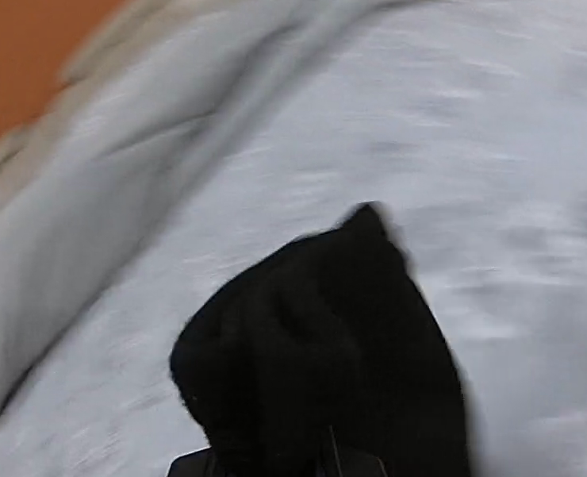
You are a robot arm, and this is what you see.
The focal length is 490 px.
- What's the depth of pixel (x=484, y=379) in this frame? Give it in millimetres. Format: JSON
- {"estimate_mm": 259}
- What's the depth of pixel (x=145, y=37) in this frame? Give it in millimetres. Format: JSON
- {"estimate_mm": 1614}
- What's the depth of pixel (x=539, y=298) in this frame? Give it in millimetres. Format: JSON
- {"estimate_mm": 270}
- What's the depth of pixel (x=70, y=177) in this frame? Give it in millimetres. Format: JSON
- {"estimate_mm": 886}
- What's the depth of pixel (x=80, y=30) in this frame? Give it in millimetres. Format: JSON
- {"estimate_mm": 1731}
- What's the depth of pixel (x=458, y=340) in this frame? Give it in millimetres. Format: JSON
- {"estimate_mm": 291}
